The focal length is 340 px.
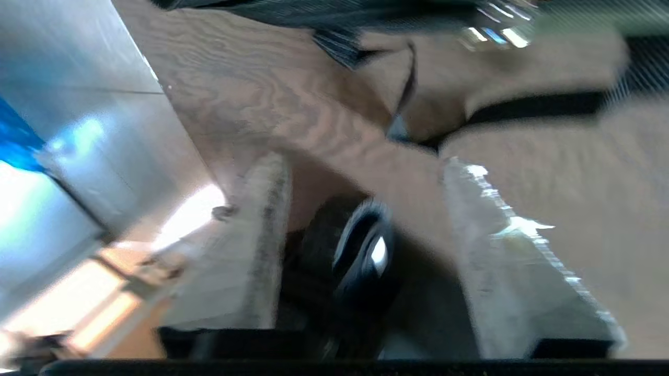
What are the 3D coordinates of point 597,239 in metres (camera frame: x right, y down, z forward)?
(0.254, 0.047, 0.322)

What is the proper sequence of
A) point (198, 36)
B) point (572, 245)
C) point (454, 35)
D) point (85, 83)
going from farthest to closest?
point (85, 83)
point (198, 36)
point (572, 245)
point (454, 35)

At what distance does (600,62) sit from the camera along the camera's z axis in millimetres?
234

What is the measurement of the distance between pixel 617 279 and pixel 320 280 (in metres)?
0.306

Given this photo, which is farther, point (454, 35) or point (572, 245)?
point (572, 245)

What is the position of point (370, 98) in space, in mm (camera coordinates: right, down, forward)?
(39, -101, 364)

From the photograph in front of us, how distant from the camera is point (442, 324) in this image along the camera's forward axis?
1.203ft

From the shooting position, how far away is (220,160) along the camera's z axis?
0.651m

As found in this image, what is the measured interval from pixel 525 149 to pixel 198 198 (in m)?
0.746

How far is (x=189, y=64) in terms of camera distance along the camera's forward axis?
19.93 inches

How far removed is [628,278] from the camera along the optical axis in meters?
0.330

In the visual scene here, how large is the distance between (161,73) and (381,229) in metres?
0.451

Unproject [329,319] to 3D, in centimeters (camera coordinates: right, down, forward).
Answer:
(-0.6, 12.4, 32.4)

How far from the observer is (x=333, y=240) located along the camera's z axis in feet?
1.276

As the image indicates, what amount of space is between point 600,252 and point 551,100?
17.8 centimetres

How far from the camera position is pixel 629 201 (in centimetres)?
28.3

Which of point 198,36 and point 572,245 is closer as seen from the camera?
point 572,245

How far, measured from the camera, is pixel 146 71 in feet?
1.927

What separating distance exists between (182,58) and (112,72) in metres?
0.262

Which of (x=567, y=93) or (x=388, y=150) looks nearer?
(x=567, y=93)

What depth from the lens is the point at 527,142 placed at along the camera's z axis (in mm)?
299

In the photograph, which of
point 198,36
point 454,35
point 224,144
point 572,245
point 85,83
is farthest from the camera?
point 85,83

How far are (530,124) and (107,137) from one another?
104.9 cm
